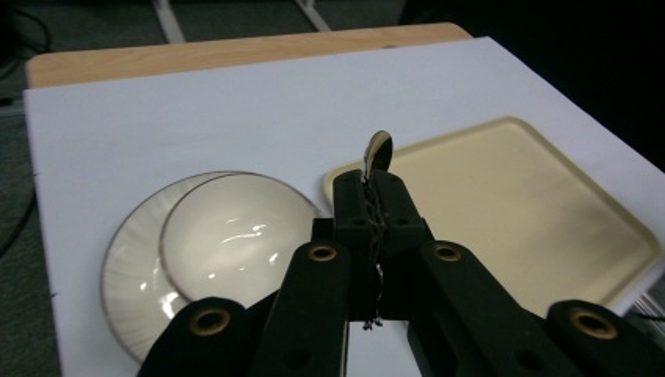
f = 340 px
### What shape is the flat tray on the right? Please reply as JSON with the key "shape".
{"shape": "rectangle with rounded corners"}

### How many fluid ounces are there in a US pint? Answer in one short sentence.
A US pint holds 16 US fluid ounces.

### How far does the spot located at [236, 236] lie from the point of view of this shot? Tell me briefly.
I'd say 0.270 m.

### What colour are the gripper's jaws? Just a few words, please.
Black

### Which would the camera see as farther away: the point at [632, 280] or the point at [71, 148]? Tell me briefly.
The point at [632, 280] is further away.

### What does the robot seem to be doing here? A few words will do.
Picking up or moving a spoon

